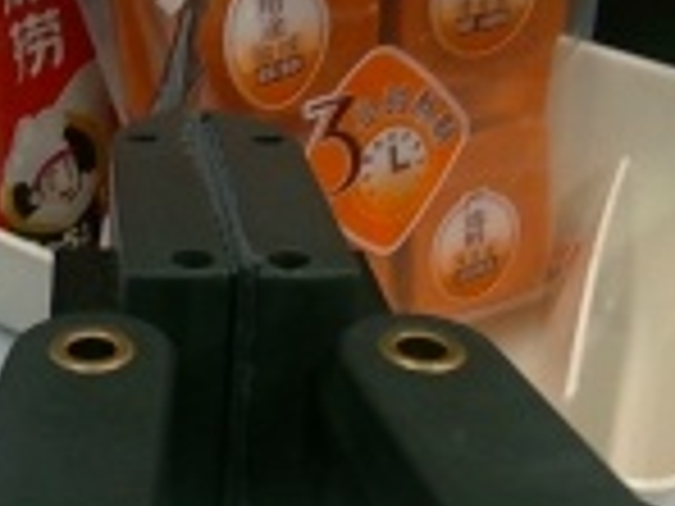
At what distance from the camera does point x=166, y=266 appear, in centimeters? 8.8
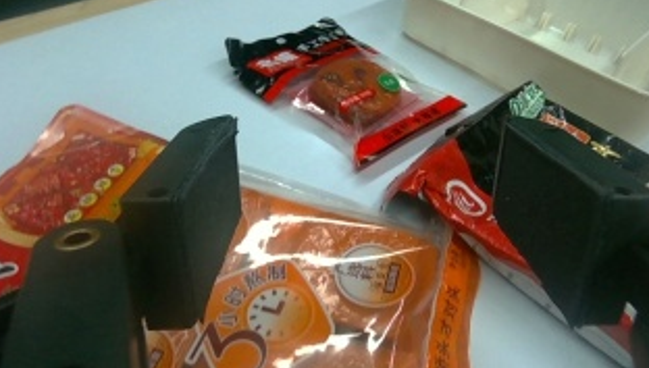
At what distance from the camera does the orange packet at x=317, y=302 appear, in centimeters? 19.3
